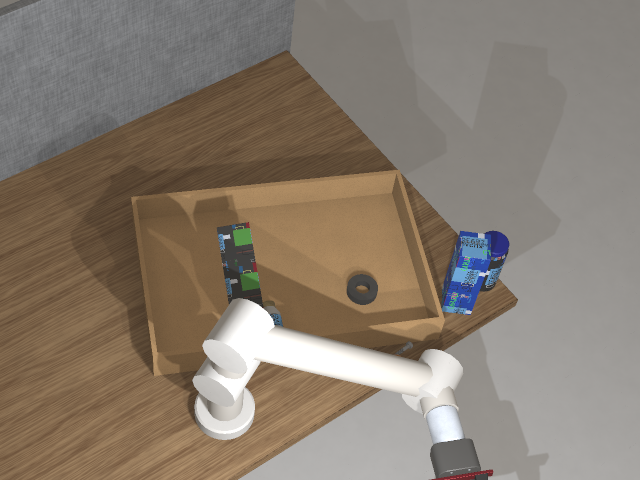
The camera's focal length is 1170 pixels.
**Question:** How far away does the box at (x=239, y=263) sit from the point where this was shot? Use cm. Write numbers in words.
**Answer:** two hundred thirty-nine centimetres

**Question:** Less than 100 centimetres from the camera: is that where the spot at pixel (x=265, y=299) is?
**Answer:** no

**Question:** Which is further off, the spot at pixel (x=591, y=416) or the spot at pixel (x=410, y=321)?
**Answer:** the spot at pixel (x=591, y=416)

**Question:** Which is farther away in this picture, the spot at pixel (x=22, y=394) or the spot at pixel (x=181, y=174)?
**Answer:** the spot at pixel (x=181, y=174)

